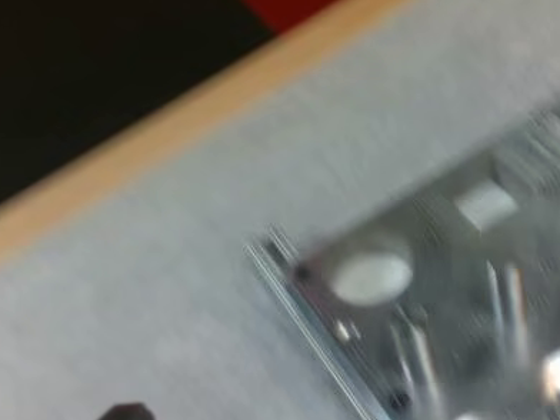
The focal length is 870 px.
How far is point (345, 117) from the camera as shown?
0.63 m

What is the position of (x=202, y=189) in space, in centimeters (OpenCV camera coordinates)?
(-5.5, -1.5, 62.6)

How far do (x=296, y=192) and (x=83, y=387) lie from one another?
186 millimetres

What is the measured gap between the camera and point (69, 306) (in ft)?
1.93

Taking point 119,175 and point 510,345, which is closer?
point 510,345

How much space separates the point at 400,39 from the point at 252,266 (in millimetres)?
230

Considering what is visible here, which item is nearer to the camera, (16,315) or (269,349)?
(269,349)

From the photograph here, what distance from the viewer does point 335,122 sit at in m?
0.63

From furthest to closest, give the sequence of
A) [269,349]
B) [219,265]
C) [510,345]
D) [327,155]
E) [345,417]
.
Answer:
[327,155] > [219,265] > [269,349] > [345,417] > [510,345]

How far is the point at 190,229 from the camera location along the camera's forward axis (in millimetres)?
604

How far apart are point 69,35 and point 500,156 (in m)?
0.60

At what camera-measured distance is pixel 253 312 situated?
0.54m

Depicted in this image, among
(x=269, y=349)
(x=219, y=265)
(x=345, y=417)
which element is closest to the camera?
(x=345, y=417)

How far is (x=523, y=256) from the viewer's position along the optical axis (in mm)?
445

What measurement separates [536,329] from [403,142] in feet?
0.71

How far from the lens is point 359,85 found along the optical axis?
65.3 cm

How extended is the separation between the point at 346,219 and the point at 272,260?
0.07m

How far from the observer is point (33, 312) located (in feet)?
1.95

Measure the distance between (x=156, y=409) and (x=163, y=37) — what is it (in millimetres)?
588

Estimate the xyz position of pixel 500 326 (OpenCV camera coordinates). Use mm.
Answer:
(108, 57, 423)

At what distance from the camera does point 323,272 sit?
0.48 meters

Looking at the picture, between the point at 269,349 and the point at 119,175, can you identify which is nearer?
the point at 269,349

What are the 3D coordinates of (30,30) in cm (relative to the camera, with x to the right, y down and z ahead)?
(-25.7, -18.6, 92.3)
